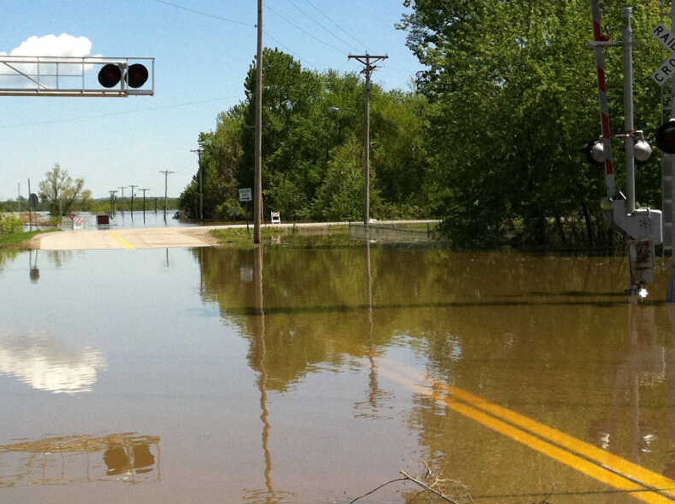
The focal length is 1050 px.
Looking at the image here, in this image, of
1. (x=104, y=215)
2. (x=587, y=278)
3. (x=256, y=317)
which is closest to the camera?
(x=256, y=317)

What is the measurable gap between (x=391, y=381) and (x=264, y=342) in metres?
3.19

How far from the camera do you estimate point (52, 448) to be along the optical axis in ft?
26.6

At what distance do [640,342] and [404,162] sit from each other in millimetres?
54386

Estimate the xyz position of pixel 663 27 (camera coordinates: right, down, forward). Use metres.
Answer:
(5.03, -3.51, 16.89)

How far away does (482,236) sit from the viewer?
34.9 metres

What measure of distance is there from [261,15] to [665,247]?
77.1 feet

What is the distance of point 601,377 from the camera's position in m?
11.4

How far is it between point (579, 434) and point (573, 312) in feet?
27.8

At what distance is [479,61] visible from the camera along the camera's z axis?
3424cm

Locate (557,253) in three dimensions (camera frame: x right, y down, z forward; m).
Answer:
(6.40, 0.02, 32.01)

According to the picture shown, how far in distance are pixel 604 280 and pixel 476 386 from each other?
12560 millimetres

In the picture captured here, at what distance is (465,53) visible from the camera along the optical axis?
1423 inches

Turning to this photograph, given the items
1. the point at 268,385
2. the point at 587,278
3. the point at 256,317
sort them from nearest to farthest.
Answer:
the point at 268,385 → the point at 256,317 → the point at 587,278

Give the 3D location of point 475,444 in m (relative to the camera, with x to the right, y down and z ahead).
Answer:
(1.04, 1.47, 8.38)

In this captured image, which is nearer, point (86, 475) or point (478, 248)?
point (86, 475)

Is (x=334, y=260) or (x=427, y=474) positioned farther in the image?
(x=334, y=260)

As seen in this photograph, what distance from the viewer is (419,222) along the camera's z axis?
65.5 m

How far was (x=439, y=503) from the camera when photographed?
6738mm

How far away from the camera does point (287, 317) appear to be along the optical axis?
55.1 ft

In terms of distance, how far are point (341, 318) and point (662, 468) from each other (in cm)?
916

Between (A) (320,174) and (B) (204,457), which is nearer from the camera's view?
(B) (204,457)

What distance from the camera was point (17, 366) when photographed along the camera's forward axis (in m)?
12.0
